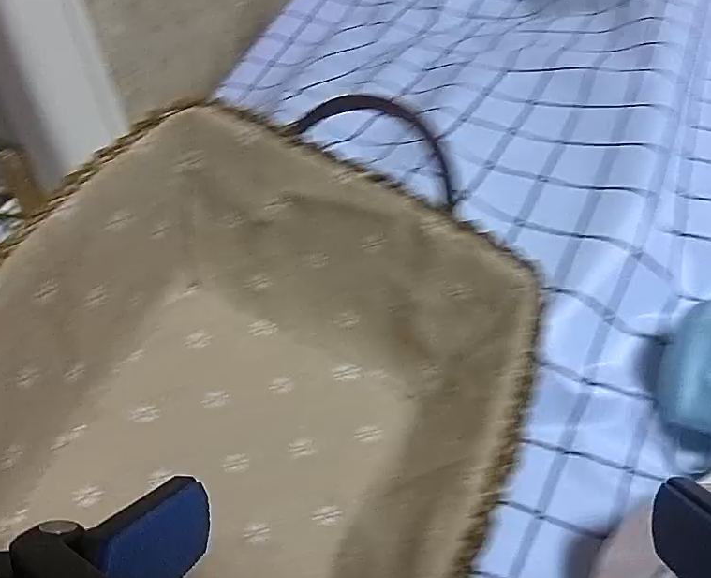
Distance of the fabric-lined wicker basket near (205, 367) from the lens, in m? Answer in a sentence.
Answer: From where the picture was taken, the fabric-lined wicker basket near (205, 367) is about 0.314 m away.
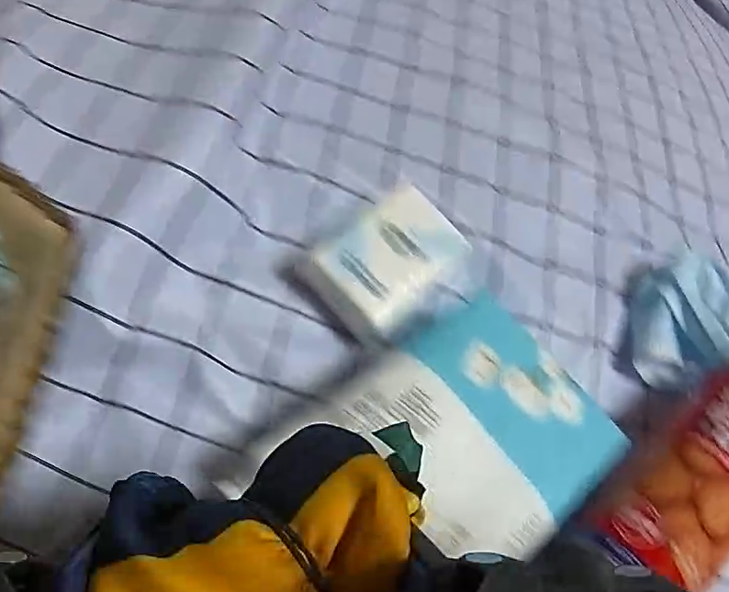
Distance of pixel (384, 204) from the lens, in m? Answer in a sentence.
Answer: From where the picture was taken, pixel (384, 204) is about 0.340 m away.
